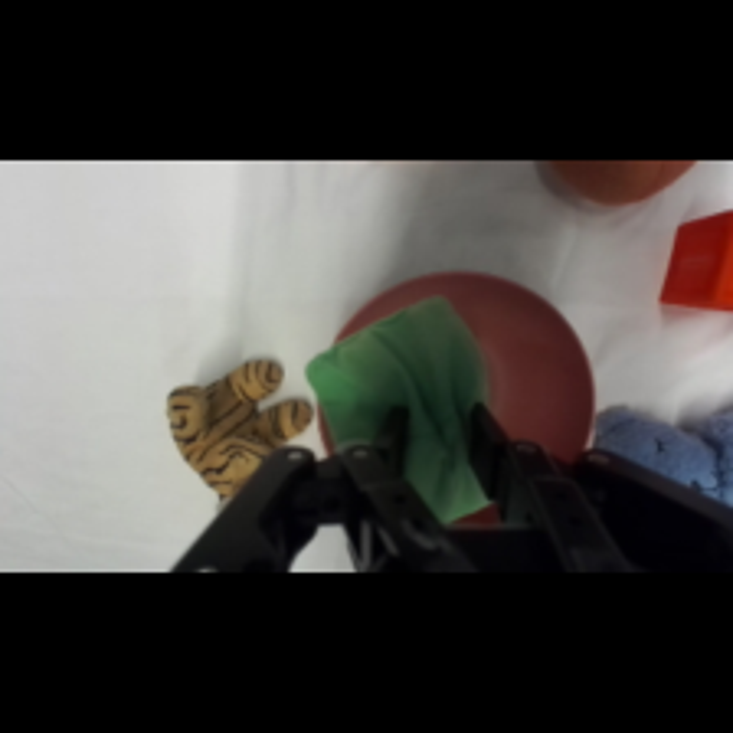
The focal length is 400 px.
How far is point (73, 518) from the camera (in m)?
0.352
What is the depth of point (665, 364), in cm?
30.2
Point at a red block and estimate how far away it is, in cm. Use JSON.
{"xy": [701, 269], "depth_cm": 25.9}
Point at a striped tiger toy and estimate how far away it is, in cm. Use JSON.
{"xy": [220, 430], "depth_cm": 27.6}
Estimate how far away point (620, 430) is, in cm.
29.1
